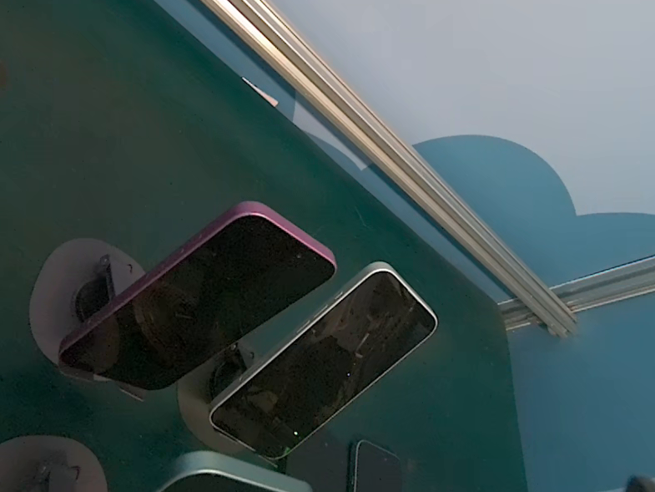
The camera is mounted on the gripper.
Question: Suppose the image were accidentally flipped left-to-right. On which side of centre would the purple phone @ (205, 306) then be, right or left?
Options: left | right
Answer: right

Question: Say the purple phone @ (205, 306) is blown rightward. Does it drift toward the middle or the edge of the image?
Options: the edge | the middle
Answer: the middle

